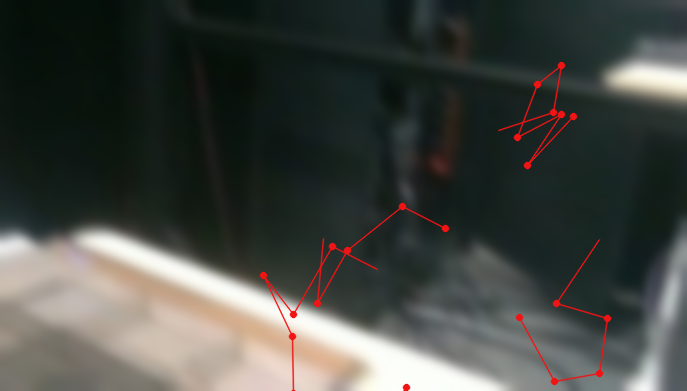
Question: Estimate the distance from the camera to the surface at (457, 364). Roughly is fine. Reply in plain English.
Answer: 1.9 m, roughly.

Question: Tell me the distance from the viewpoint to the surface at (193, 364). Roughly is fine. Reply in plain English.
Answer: It's about 0.4 m away.

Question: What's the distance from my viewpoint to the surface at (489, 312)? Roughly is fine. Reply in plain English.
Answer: About 2.2 m.

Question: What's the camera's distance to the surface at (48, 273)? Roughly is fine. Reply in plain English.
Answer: About 0.4 m.

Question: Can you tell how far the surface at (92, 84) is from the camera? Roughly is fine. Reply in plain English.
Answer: Roughly 1.4 m from the viewpoint.

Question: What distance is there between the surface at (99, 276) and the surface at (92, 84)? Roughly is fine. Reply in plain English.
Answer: About 1.1 m apart.

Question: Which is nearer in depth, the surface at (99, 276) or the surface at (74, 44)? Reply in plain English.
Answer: The surface at (99, 276).

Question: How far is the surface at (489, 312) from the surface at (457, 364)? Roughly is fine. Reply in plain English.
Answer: roughly 0.3 m

